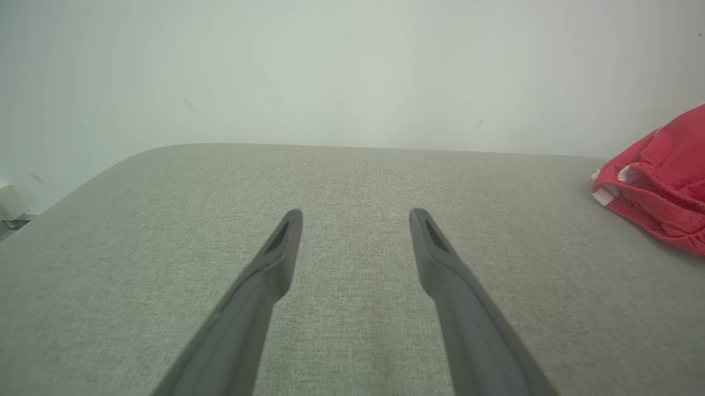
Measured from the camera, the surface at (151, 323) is 167 millimetres away.
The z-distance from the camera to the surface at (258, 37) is 470 millimetres.
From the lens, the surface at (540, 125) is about 556 millimetres away.
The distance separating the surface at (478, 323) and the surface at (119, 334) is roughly 210 millimetres.
